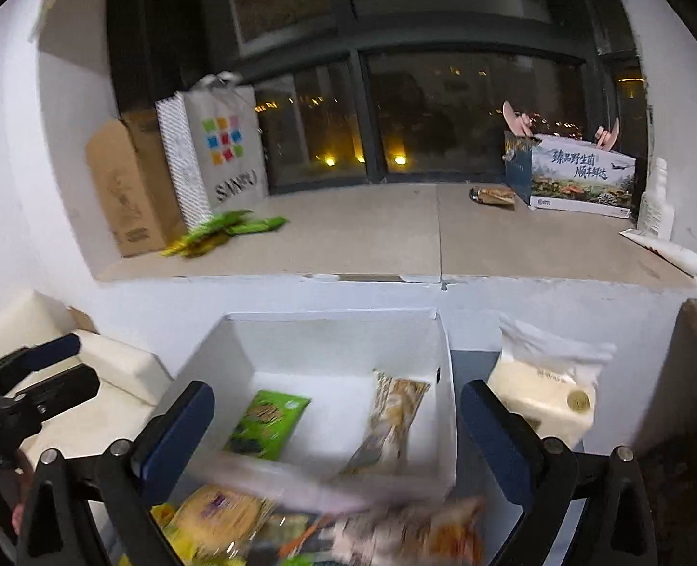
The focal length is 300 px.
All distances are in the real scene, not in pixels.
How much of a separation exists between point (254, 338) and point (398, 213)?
1.260ft

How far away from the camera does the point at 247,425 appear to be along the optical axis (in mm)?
335

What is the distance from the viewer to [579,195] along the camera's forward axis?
49.0 centimetres

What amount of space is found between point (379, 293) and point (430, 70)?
0.69 meters

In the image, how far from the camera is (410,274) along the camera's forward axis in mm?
386

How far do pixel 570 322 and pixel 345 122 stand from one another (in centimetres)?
77.7

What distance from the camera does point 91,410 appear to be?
67.1cm

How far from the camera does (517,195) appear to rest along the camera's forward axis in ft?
2.04

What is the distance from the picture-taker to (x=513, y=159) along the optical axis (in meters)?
0.61

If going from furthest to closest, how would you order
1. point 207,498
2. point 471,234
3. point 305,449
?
point 471,234
point 305,449
point 207,498

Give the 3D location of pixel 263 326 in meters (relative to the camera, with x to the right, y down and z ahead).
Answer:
(-0.112, 0.057, 0.379)

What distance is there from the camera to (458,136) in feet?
2.40

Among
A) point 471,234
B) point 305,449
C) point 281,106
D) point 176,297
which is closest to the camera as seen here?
point 305,449

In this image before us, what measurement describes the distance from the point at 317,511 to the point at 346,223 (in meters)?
0.50

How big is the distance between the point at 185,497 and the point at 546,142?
848 millimetres

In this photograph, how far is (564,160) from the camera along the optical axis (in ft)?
1.53

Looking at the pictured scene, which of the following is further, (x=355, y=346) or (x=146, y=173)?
(x=146, y=173)

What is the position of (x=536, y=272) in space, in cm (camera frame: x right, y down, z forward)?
(25.3, -1.7, 34.1)

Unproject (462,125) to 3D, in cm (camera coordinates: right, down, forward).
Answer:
(32.5, -44.8, 71.2)

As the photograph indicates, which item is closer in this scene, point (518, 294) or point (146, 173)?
point (518, 294)

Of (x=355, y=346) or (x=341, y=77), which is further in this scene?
(x=341, y=77)

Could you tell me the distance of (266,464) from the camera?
0.620 feet

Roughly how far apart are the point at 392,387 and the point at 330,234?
1.034 ft
